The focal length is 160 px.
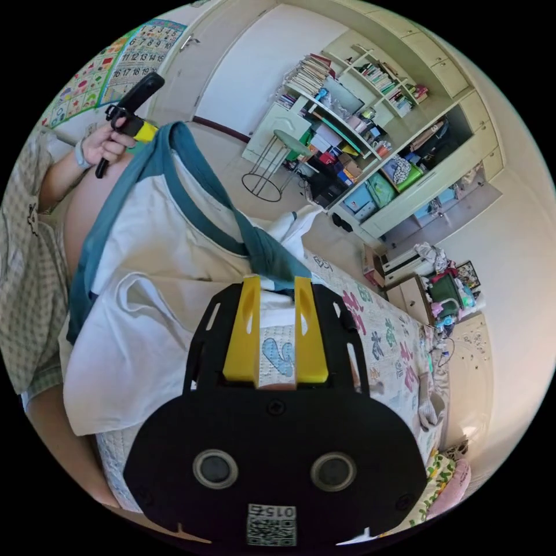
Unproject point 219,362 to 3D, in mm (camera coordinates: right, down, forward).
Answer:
(-26, 35, 62)

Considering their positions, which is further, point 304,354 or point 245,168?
point 245,168

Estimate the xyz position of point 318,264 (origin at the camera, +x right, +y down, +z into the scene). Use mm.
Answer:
(105, -43, 422)

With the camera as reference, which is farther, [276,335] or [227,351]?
[276,335]

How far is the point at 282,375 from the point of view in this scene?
9.50 inches

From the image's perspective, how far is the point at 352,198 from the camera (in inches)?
77.78

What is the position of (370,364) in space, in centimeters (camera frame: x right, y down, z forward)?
(25.1, 22.7, 36.7)

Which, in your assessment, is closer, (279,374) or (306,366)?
(306,366)

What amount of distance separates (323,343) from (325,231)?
6.142 ft

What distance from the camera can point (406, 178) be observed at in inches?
56.04

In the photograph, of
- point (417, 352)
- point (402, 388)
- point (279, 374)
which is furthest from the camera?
point (417, 352)

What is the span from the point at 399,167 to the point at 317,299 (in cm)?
235.7

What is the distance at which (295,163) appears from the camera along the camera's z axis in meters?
1.966

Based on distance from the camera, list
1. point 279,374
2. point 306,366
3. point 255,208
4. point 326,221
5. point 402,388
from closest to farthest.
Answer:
point 306,366, point 279,374, point 402,388, point 255,208, point 326,221

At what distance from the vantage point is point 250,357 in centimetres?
6.5

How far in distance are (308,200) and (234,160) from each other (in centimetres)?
99.5

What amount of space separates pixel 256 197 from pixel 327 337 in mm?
1503

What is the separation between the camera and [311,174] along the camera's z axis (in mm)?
2082

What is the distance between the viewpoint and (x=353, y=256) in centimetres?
189.7

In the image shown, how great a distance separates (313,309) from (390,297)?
206.7cm

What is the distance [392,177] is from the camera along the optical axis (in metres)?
1.475

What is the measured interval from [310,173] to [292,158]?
0.474 meters

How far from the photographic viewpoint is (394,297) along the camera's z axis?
5.329 feet
